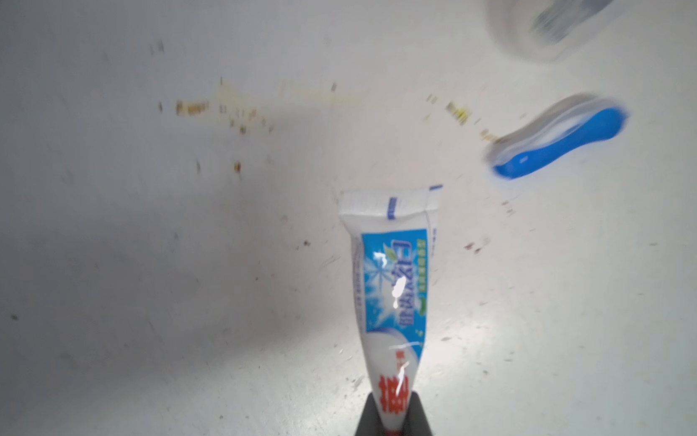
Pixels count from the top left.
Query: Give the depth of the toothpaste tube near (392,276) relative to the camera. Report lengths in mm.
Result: 83
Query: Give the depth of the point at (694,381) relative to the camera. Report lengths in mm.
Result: 184
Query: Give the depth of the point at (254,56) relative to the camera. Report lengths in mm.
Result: 161
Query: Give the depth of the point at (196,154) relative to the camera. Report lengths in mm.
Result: 154
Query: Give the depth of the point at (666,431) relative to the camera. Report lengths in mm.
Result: 178
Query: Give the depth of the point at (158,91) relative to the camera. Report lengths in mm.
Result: 154
